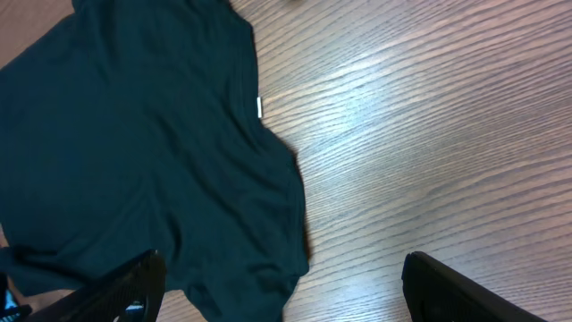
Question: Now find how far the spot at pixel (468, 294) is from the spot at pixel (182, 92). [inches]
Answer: Approximately 15.7 in.

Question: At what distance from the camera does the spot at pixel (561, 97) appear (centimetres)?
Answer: Close to 27.2 cm.

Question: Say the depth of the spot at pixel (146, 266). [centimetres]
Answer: 8.3 cm from the camera.

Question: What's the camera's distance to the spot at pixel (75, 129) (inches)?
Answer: It's about 18.5 in away.

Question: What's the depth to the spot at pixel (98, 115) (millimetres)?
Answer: Depth: 451 mm.

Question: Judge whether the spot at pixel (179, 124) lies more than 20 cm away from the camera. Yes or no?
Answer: yes

